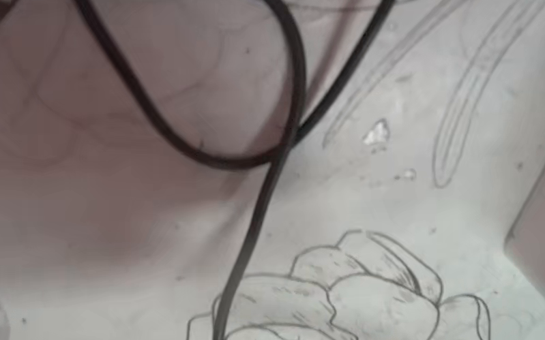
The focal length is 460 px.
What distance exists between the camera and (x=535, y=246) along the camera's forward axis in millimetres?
118

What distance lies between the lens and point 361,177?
4.32 inches

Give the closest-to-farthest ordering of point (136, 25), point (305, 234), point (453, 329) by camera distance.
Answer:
point (136, 25), point (305, 234), point (453, 329)

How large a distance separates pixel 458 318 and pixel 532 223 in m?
0.039

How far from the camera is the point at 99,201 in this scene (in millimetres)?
103

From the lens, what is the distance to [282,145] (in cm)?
10.1

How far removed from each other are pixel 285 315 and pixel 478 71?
7.8 centimetres

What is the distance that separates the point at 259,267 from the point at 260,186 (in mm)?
24

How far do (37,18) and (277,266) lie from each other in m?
0.075

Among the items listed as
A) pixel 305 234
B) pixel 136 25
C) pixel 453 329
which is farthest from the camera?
pixel 453 329

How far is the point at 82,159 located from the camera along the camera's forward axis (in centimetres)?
9.7

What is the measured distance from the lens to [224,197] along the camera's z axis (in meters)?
0.107

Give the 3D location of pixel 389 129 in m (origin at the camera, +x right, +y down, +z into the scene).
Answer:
(0.027, -0.009, 0.104)

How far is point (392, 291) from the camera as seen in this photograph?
5.16 inches

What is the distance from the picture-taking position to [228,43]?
0.090 metres

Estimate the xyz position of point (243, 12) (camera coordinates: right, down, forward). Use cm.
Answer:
(-0.5, -2.7, 8.7)

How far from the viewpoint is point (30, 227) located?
10.4 cm

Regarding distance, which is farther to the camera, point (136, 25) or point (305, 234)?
point (305, 234)

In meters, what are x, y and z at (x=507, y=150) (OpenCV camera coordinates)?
(0.058, -0.004, 0.112)

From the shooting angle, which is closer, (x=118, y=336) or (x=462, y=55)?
(x=462, y=55)

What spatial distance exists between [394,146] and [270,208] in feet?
0.106

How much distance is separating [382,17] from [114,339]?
102mm
